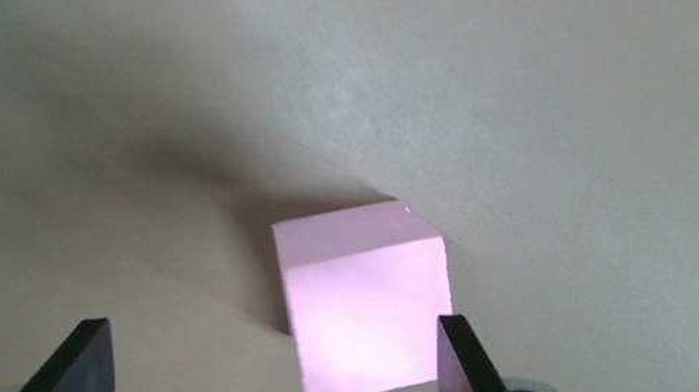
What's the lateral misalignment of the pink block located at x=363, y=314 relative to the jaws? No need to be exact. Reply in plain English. Looks like 3 centimeters to the right.
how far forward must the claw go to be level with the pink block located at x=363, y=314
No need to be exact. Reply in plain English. I'd say 4 centimeters.
